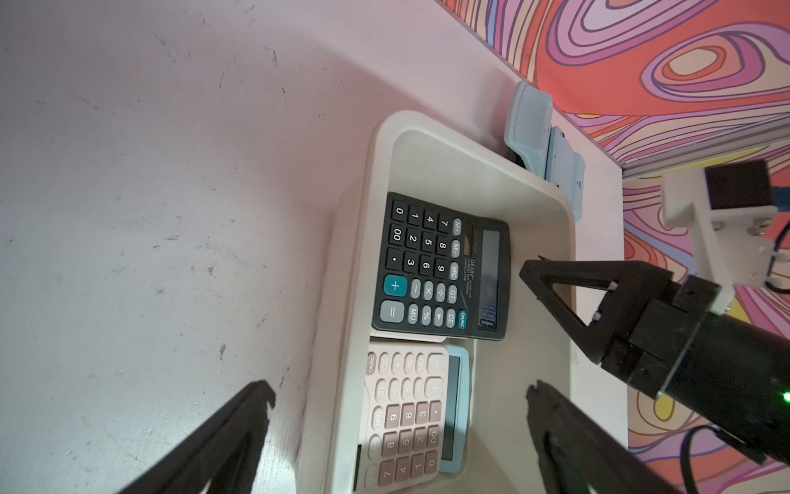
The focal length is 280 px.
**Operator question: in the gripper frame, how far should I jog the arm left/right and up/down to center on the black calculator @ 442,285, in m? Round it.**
The gripper should go 0.04m right and 0.07m down.

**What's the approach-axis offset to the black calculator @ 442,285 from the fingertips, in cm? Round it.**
16cm along the approach axis.

